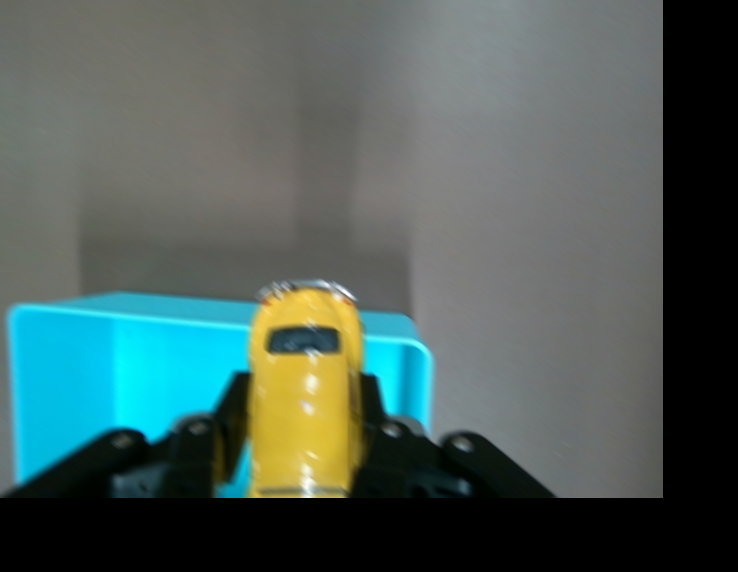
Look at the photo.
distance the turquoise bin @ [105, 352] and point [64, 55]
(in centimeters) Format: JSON {"value_cm": 29.8}
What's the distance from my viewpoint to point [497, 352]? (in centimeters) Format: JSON {"value_cm": 34.6}
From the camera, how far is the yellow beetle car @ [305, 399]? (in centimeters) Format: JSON {"value_cm": 12.8}
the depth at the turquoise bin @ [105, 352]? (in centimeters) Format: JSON {"value_cm": 40.1}
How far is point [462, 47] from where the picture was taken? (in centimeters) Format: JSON {"value_cm": 32.7}
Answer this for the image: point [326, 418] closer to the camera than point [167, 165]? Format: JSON {"value": true}
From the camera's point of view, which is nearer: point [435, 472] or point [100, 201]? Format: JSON {"value": "point [435, 472]"}
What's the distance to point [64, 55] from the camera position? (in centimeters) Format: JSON {"value_cm": 39.2}
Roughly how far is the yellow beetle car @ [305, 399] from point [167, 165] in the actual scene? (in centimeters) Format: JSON {"value_cm": 32.3}
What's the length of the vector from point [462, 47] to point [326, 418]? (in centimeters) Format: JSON {"value_cm": 31.6}
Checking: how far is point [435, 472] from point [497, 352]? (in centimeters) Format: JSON {"value_cm": 26.9}
